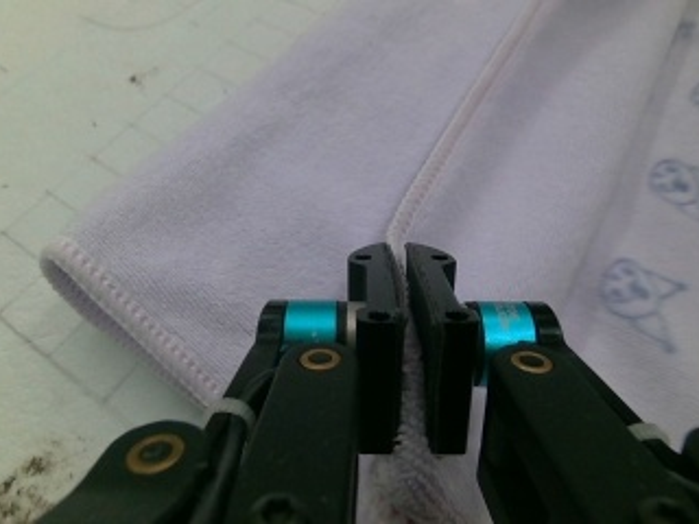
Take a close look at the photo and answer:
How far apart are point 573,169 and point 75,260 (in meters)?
0.16

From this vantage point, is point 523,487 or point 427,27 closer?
point 523,487

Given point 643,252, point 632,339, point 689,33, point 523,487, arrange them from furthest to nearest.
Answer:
point 689,33
point 643,252
point 632,339
point 523,487

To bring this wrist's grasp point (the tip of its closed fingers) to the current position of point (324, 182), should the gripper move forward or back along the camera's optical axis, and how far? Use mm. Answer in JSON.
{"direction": "forward", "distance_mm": 50}

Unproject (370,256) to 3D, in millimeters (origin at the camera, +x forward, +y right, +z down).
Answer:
(112, 5, -1)

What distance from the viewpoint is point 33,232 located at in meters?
0.16

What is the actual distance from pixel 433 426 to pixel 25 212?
157mm

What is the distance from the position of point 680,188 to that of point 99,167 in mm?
215

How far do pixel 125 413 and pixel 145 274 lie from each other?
0.04m

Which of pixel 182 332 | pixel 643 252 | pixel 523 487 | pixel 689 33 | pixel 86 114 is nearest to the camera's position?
pixel 523 487

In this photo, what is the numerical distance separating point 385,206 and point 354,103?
0.05 meters

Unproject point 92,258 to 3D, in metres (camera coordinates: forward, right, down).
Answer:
(0.114, -0.062, -0.001)

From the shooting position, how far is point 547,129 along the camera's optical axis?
0.18 metres

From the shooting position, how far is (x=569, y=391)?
0.06 metres

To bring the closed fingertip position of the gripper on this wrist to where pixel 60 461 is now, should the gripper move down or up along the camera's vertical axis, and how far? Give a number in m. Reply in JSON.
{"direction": "down", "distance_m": 0.046}

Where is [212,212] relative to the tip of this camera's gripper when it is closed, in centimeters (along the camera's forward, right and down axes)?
(3.1, -5.2, -2.2)

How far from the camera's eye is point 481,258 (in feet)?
0.48

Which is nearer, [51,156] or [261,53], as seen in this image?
[51,156]

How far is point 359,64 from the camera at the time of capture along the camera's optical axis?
19.0cm

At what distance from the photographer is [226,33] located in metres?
0.21

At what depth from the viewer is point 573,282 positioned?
0.493 feet

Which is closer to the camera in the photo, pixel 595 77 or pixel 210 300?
pixel 210 300

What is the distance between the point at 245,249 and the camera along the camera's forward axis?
0.14 meters

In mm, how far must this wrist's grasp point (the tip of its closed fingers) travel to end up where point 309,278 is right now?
32

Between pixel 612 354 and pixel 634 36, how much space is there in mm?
156

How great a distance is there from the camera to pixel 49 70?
198 mm

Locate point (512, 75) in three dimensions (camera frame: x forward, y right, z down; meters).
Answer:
(0.193, 0.066, -0.076)
